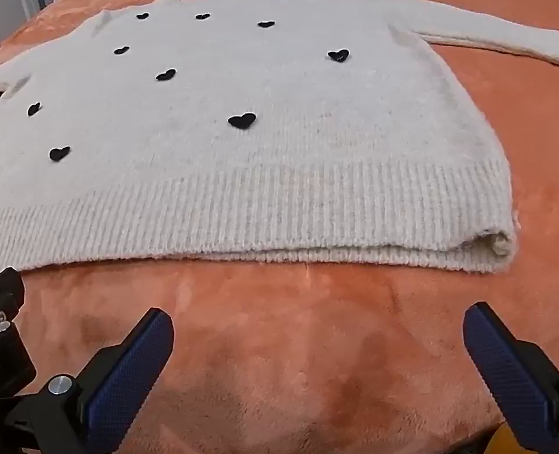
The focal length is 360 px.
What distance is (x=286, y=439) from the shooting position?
13.1 cm

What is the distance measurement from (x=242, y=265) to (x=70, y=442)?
136 mm

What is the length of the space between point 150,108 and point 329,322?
0.226 meters

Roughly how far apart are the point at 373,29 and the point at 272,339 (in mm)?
347

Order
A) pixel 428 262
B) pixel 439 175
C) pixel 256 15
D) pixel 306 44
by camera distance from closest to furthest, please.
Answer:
pixel 428 262 < pixel 439 175 < pixel 306 44 < pixel 256 15

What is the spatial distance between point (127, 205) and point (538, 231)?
0.254 m

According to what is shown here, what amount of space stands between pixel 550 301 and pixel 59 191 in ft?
1.047

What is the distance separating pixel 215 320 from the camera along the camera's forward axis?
0.167 meters

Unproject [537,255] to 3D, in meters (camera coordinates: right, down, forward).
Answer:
(0.147, 0.019, 0.166)

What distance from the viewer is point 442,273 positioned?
0.556 ft

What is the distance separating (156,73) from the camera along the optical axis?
31.6 cm

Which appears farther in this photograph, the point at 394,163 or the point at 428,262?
the point at 394,163

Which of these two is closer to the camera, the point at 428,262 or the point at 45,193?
the point at 428,262

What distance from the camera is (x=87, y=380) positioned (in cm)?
7.2

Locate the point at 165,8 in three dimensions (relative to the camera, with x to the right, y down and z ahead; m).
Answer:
(-0.190, -0.339, 0.466)

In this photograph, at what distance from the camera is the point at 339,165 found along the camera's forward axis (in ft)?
0.692

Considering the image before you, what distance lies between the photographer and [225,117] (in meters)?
0.256

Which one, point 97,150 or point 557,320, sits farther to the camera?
point 97,150

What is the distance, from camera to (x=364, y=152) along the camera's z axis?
21.5 centimetres

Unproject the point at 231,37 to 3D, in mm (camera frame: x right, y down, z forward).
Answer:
(-58, -211, 358)

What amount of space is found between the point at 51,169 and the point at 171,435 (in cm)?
21.6

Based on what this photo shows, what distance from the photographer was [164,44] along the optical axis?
36.4cm

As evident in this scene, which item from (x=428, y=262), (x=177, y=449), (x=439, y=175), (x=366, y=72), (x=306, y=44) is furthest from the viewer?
(x=306, y=44)
